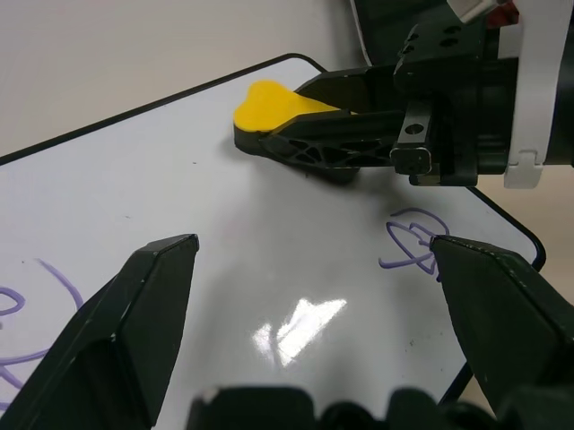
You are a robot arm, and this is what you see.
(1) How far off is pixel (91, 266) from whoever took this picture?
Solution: About 13.4cm
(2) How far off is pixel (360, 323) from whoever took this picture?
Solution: About 15.1cm
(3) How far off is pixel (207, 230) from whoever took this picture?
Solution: About 15.4cm
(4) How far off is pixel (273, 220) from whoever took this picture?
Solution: About 16.7cm
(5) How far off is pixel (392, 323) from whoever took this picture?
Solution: About 15.4cm
